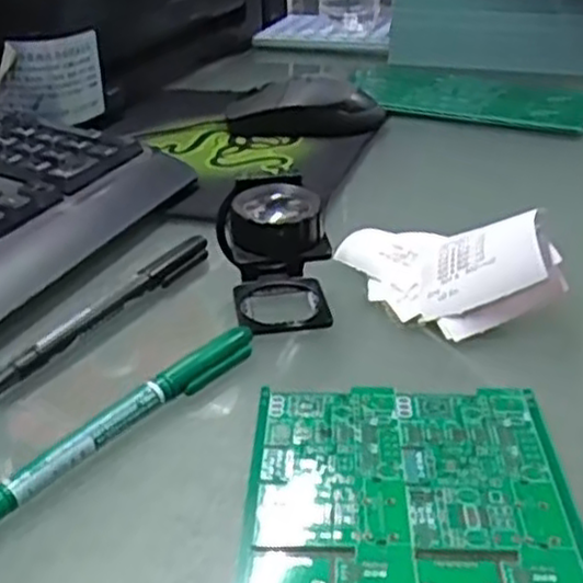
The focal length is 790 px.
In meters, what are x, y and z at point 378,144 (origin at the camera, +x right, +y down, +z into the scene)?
(0.065, -0.110, 0.586)

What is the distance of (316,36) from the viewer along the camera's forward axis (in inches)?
32.33

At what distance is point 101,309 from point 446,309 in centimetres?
14.9

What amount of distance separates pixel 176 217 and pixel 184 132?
14.5 cm

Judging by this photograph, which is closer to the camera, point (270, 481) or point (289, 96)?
point (270, 481)

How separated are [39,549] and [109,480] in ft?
0.107

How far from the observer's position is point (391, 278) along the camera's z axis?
14.59 inches

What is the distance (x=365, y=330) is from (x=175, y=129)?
0.296 m

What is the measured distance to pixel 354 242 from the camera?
398mm

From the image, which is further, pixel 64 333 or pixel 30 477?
pixel 64 333

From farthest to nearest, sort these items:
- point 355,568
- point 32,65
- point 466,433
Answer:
point 32,65
point 466,433
point 355,568

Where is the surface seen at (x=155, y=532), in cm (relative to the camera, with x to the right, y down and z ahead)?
(-4.1, 7.3, 24.4)

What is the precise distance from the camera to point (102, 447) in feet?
0.896

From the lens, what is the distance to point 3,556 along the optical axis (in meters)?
0.236

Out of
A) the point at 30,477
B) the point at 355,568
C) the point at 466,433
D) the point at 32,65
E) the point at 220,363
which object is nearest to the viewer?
the point at 355,568

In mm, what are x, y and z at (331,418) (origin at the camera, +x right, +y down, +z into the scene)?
(14, 45, 287)

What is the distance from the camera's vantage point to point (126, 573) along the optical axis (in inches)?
9.04

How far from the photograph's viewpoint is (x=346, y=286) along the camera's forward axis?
37.8 cm

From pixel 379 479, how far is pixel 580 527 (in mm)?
61

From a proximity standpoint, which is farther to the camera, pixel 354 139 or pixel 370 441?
pixel 354 139

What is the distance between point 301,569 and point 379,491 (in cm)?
3.9

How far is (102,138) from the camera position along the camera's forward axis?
47.3cm

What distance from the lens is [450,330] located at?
335 millimetres
